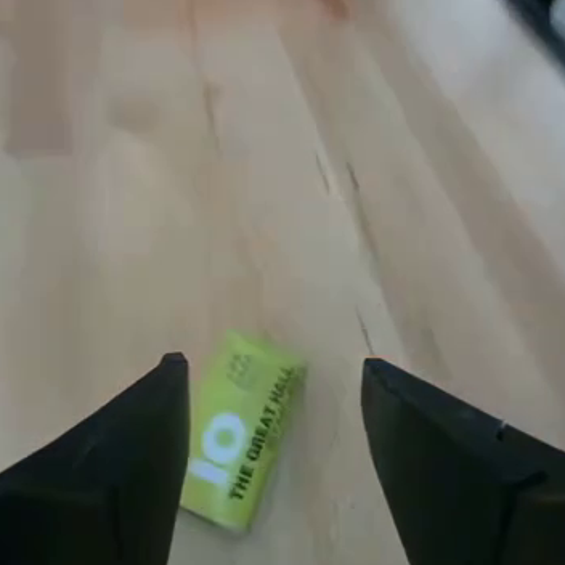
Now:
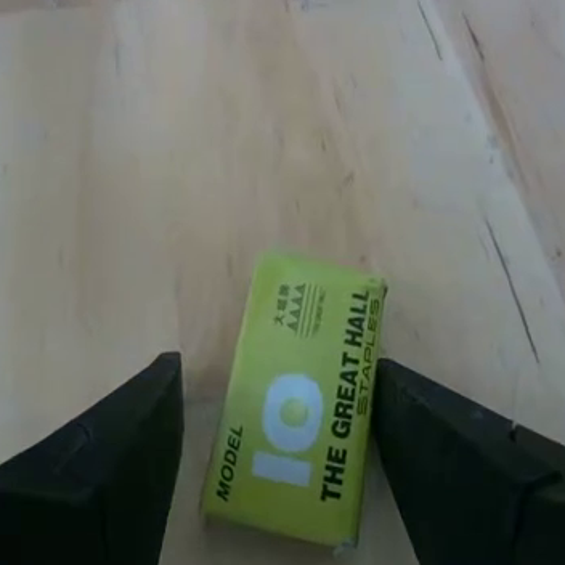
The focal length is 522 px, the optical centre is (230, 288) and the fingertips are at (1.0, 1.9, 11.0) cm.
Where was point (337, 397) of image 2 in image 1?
[255, 433]
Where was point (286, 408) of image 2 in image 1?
[220, 434]
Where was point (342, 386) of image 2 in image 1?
[260, 426]
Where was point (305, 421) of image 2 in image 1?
[231, 445]
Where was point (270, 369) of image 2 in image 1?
[216, 407]
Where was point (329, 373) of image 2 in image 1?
[253, 417]
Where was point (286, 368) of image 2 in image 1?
[226, 408]
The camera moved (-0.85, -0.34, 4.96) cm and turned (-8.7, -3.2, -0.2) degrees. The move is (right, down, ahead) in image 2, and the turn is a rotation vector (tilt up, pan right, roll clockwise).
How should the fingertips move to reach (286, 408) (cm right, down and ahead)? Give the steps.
Same point in image 1: (220, 434)
Lens distortion: small
Corrected for the turn = (220, 434) rotated by (8.7, 3.2, 0.2) degrees = (249, 351)
Parallax in y = 351 − 408 = -57 px
Pixels from centre = 351 − 288 = 63 px
Depth = (focal length × move down − pixels from centre × move ahead) ÷ parallax = (522 × (-0.34) − 63 × 4.96) ÷ (-57) = (-177.48 − 312.48) ÷ (-57) = -489.96 ÷ (-57) = 8.6 cm
Right of the camera = (x − centre x) × depth ÷ focal length = (286 − 230) × 8.6 ÷ 522 = 0.9 cm
Down from the camera = (y − centre y) × depth ÷ focal length = (408 − 288) × 8.6 ÷ 522 = 2.0 cm
From the fingertips = (right, down, depth) − fingertips = (0.9, 2.0, 8.6) − (1.0, 1.9, 11.0) = (-0.1, 0.1, -2.4) cm
Between the fingers? yes
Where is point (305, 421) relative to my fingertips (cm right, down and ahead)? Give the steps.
Same point in image 1: (231, 445)
Lens distortion: small
Corrected for the turn = (231, 445) rotated by (8.7, 3.2, 0.2) degrees = (259, 362)
Parallax in y = 362 − 421 = -59 px
Pixels from centre = 362 − 288 = 74 px
Depth = (focal length × move down − pixels from centre × move ahead) ÷ parallax = (522 × (-0.34) − 74 × 4.96) ÷ (-59) = (-177.48 − 367.04) ÷ (-59) = -544.52 ÷ (-59) = 9.2 cm
Right of the camera = (x − centre x) × depth ÷ focal length = (305 − 230) × 9.2 ÷ 522 = 1.3 cm
Down from the camera = (y − centre y) × depth ÷ focal length = (421 − 288) × 9.2 ÷ 522 = 2.3 cm
From the fingertips = (right, down, depth) − fingertips = (1.3, 2.3, 9.2) − (1.0, 1.9, 11.0) = (0.3, 0.4, -1.8) cm
Between the fingers? yes
